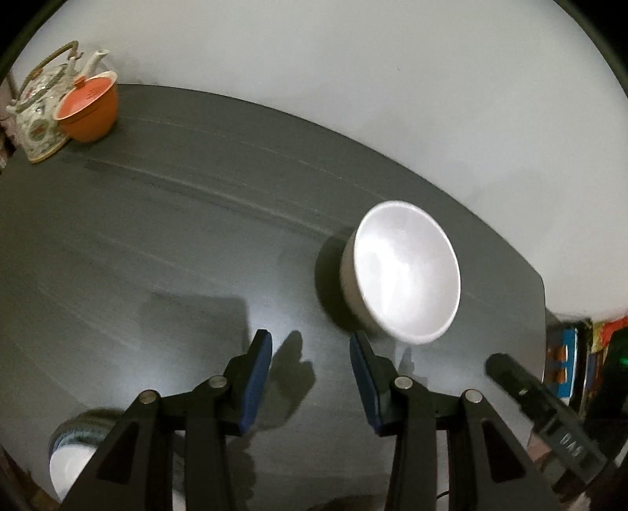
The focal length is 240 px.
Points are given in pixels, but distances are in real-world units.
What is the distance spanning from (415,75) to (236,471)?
0.41 metres

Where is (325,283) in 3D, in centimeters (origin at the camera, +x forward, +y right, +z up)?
(21.0, 1.3, -1.2)

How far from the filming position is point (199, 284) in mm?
176

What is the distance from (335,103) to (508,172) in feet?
0.84

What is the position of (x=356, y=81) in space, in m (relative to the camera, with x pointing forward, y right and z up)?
(0.203, 0.050, 0.206)

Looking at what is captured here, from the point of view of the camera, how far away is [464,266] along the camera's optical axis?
28.1 centimetres

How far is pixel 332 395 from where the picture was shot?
185 mm

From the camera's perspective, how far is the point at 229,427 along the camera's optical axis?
68mm

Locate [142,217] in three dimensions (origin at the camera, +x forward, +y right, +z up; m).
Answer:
(0.173, -0.149, 0.046)

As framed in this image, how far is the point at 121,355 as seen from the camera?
0.457ft

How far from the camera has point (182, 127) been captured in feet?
0.68

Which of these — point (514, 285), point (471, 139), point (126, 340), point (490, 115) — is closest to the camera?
point (126, 340)

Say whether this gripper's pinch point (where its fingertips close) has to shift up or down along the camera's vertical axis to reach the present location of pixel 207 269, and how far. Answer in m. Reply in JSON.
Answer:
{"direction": "up", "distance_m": 0.035}

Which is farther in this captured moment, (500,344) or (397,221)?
(500,344)

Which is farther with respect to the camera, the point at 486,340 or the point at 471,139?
the point at 486,340

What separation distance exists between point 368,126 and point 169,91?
27.0cm

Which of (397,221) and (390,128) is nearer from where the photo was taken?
(397,221)

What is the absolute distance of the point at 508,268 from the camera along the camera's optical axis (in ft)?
1.09

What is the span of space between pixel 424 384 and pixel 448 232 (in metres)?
0.20

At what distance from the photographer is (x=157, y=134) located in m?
0.20

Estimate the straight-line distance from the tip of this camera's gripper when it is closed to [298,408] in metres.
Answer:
0.09

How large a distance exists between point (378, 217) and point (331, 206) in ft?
0.21

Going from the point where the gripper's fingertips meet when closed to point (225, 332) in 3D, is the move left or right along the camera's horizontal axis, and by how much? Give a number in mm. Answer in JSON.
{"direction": "left", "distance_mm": 66}

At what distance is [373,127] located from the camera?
257 millimetres

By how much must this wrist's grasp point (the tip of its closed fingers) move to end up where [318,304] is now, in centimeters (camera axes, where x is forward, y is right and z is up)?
(7.3, 0.7, 0.5)

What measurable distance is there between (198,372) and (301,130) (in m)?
0.27

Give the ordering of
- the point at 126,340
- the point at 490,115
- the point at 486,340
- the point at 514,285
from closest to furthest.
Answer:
the point at 126,340 < the point at 490,115 < the point at 486,340 < the point at 514,285
